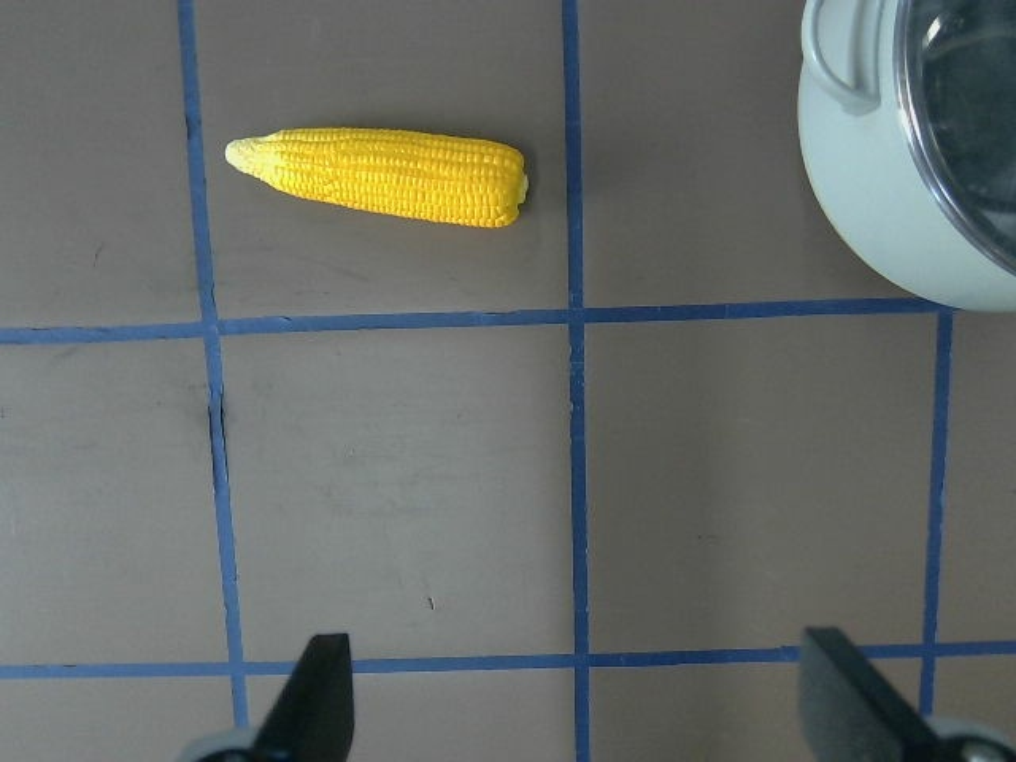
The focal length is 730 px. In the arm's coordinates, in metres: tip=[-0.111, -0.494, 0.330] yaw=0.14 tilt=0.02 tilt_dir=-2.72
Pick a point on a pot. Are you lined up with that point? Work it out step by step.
Pot: at (908, 80)
Spot straight below the gripper: (539, 415)
Error right in the picture ≈ 0.165 m
Error up in the picture ≈ 0.172 m
Picture right, in the arm's axes = (cos(yaw), sin(yaw)) = (cos(0.14), sin(0.14)) = (0.990, 0.140)
Picture up, in the arm's axes = (-sin(yaw), cos(yaw)) = (-0.140, 0.990)
Move = error right × picture right + error up × picture up = 0.165 × (0.990, 0.140) + 0.172 × (-0.140, 0.990) = (0.139, 0.193) m
Goal = tip + move = (-0.111, -0.494) + (0.139, 0.193) = (0.028, -0.301) m
Length of the move = √(0.139² + 0.193²) = 0.238 m
Lined up (within 0.02 m)? 0.238 ≥ 0.02, so no
